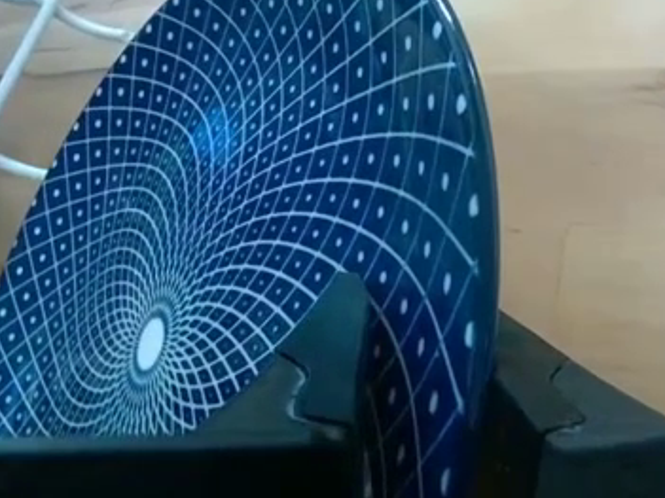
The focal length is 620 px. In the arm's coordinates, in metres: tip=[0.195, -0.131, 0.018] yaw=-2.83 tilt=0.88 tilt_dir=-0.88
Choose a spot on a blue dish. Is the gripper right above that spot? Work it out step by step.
Blue dish: pixel (271, 161)
Spot straight below the gripper: (427, 306)
Offset right in the image ≈ -0.035 m
Offset up in the image ≈ 0.038 m
Image right, in the arm's axes = (cos(yaw), sin(yaw)) = (cos(-2.83), sin(-2.83)) = (-0.952, -0.307)
Image up, in the arm's axes = (-sin(yaw), cos(yaw)) = (0.307, -0.952)
Move = offset right × image right + offset up × image up = -0.035 × (-0.952, -0.307) + 0.038 × (0.307, -0.952) = (0.045, -0.025) m
Target = tip + move = (0.195, -0.131) + (0.045, -0.025) = (0.240, -0.156) m
Distance to move = √(0.045² + (-0.025)²) = 0.051 m
Lined up (within 0.02 m)? 0.051 ≥ 0.02, so no
